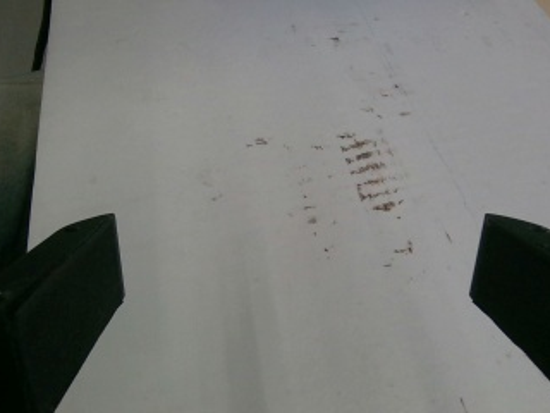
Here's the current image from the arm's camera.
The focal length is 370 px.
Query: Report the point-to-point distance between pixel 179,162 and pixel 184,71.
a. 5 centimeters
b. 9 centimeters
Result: b
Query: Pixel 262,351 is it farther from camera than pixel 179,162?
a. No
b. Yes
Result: a
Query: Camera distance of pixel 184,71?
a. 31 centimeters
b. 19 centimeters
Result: a
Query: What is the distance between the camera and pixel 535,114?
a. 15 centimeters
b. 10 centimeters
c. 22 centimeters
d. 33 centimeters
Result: d
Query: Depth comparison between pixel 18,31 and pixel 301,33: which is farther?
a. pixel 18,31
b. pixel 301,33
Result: a
